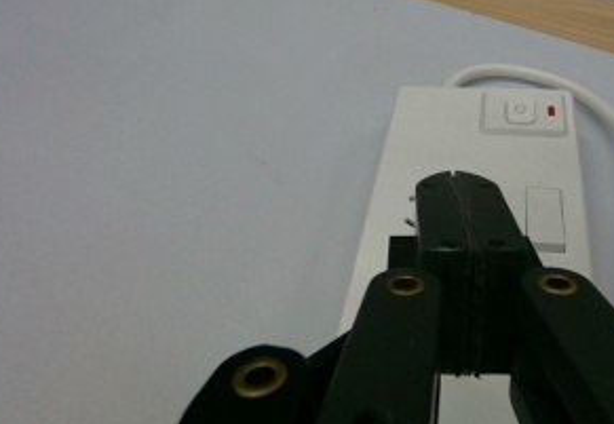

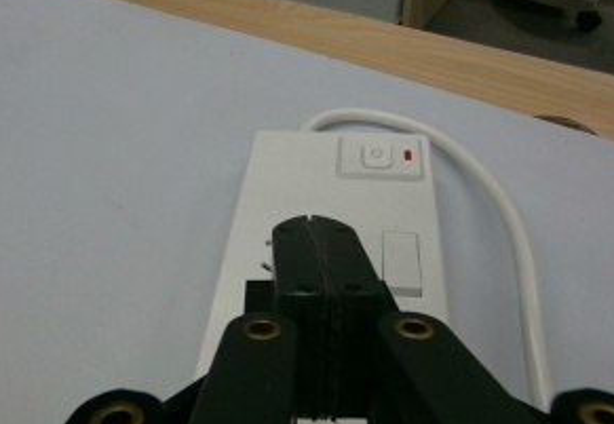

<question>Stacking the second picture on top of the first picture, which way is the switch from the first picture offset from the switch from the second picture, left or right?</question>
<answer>right</answer>
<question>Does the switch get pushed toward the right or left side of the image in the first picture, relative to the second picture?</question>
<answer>right</answer>
